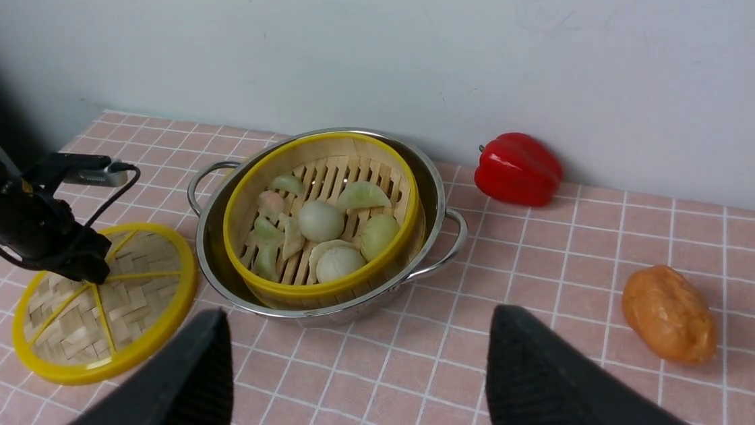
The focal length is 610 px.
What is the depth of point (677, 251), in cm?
62.1
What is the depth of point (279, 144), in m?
0.763
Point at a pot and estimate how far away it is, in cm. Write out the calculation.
Location: (331, 316)
Endpoints: (201, 269), (444, 188)
Size in the image = √((444 - 201)² + (269 - 188)²) = 256 px
Real size ≈ 27.3 cm
Depth = focal length × real size / size in the image = 610 × 27.3 / 256 = 65.1 cm
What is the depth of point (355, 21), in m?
0.706
